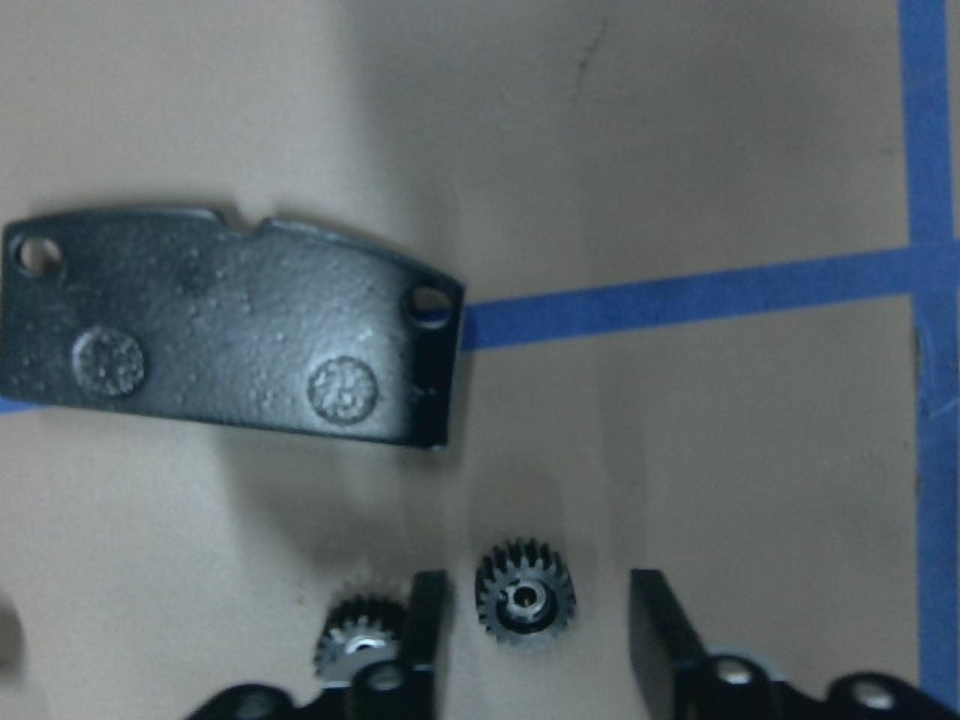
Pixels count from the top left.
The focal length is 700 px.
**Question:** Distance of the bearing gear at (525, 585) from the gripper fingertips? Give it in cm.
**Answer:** Something like 1 cm.

